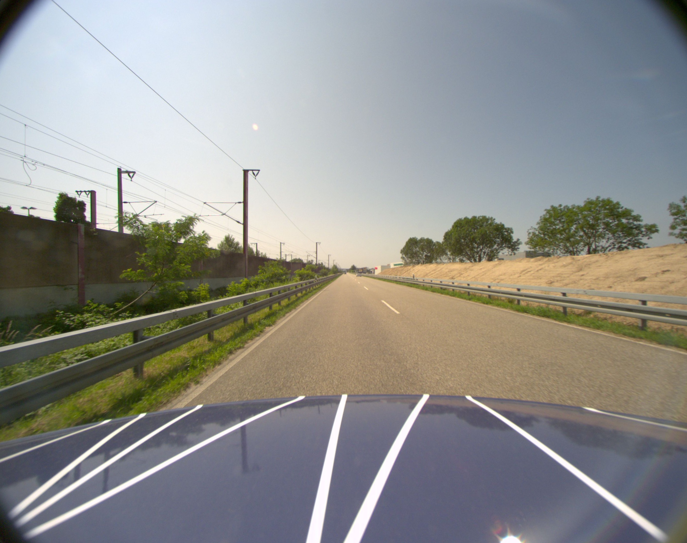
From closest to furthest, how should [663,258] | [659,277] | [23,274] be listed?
[23,274] → [659,277] → [663,258]

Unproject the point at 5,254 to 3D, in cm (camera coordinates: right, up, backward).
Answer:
(-985, 57, -701)

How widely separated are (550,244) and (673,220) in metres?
14.9

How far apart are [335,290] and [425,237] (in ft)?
171

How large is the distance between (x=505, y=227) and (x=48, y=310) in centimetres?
4851

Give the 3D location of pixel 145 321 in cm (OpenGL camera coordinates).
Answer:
(-750, -177, -909)

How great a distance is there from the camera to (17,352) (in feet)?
19.0

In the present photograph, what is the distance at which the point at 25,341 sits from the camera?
655 centimetres

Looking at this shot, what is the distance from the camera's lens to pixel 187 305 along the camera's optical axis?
12517mm

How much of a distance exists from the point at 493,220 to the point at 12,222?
48.3 m

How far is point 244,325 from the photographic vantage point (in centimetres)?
761

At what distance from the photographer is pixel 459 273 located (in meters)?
23.3

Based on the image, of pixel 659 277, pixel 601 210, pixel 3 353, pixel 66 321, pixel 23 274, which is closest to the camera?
pixel 3 353

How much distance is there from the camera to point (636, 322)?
5428mm

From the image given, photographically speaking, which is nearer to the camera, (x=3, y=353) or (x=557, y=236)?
(x=3, y=353)

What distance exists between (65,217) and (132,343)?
50043mm

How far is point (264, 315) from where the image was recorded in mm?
9544

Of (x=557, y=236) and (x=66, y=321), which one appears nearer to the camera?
(x=66, y=321)

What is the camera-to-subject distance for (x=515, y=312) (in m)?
8.94

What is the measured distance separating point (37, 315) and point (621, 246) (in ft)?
140

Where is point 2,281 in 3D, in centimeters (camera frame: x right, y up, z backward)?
(-983, -20, -693)

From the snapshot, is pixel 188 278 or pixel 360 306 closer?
pixel 188 278

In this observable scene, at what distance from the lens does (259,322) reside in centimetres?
837
